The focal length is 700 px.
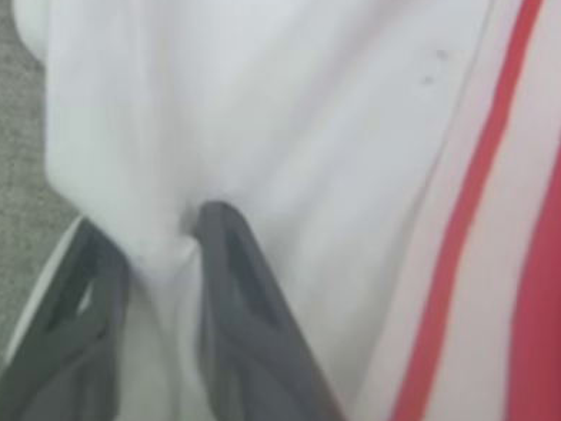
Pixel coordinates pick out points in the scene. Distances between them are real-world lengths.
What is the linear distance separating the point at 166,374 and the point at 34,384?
0.026 metres

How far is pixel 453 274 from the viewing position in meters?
0.113

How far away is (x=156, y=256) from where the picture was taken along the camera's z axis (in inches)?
3.62

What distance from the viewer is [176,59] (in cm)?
10.5

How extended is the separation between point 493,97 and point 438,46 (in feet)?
0.040

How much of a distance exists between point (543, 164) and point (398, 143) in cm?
2.5

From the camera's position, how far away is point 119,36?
101 mm

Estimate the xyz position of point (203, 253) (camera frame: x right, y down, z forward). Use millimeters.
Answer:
(-10, 6, 92)

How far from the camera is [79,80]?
99 millimetres

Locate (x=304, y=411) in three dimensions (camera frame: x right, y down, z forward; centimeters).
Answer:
(0.2, 2.0, 7.1)

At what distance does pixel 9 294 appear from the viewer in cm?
9.8

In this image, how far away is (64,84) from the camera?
0.098 meters

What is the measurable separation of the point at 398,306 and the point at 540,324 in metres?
0.024

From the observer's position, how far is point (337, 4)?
0.372ft

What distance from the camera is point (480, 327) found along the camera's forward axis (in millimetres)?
113

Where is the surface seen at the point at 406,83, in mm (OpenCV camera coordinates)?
(20, -21, 115)
